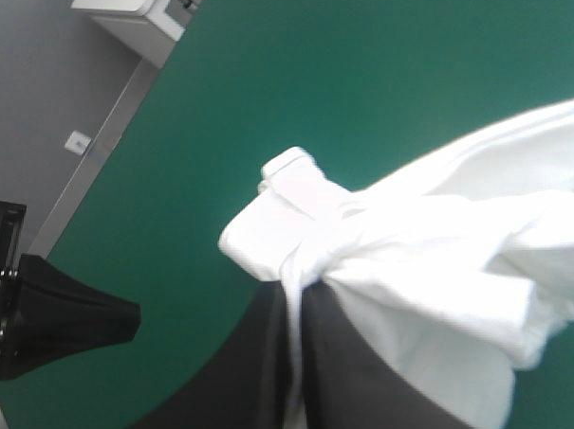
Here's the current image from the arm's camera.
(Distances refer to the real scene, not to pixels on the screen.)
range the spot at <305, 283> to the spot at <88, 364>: 54.4 cm
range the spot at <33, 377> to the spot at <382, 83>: 56.8 cm
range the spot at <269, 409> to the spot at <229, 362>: 1.7 cm
